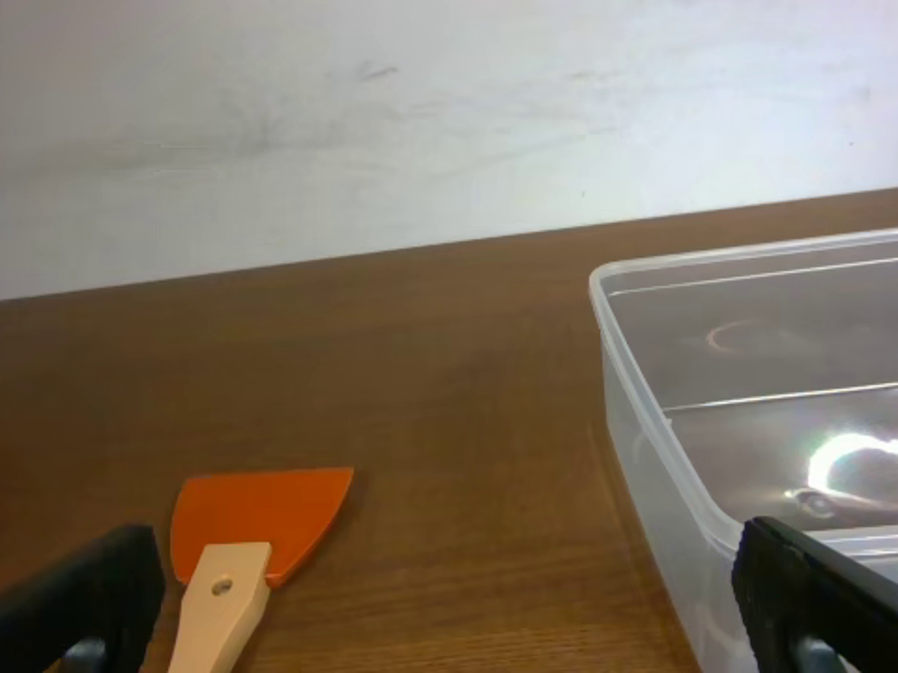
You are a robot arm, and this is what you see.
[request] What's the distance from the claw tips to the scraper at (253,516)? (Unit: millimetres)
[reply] Around 247 mm.
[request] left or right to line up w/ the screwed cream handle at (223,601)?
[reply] Left.
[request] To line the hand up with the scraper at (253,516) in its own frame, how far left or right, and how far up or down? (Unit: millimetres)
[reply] Left: 103 mm; down: 148 mm.
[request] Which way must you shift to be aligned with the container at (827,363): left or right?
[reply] Right.
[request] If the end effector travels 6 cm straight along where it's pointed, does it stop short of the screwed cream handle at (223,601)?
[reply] Yes.
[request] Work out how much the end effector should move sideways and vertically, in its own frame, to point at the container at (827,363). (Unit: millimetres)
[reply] Right: 218 mm; down: 95 mm.
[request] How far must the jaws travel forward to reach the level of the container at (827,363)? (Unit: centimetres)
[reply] Around 23.9 cm.
